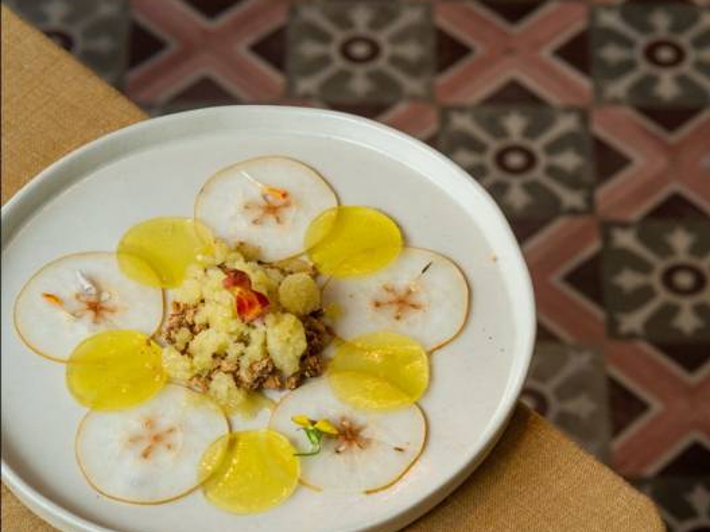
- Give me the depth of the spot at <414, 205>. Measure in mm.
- I'd estimate 929 mm.
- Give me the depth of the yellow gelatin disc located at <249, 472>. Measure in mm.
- I'd estimate 838 mm.
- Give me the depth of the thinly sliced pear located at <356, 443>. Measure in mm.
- I'd estimate 846 mm.
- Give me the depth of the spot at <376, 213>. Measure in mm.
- I'd estimate 922 mm.
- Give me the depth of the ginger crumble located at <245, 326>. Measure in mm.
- I'd estimate 855 mm.
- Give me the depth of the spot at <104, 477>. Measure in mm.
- I'd estimate 833 mm.
